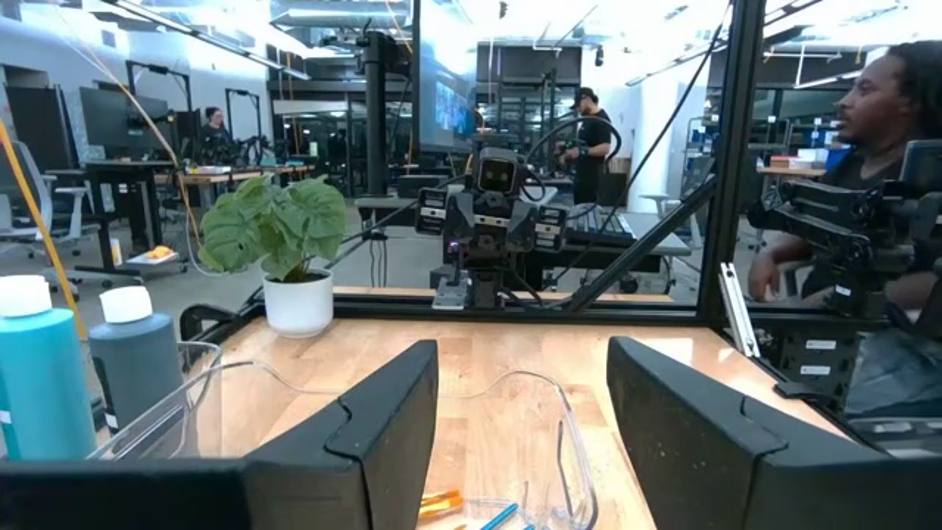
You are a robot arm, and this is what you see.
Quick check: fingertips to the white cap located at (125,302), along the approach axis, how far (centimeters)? Around 19.9 centimeters
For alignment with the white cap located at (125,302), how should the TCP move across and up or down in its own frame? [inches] Left 9.9 inches, then down 3.0 inches
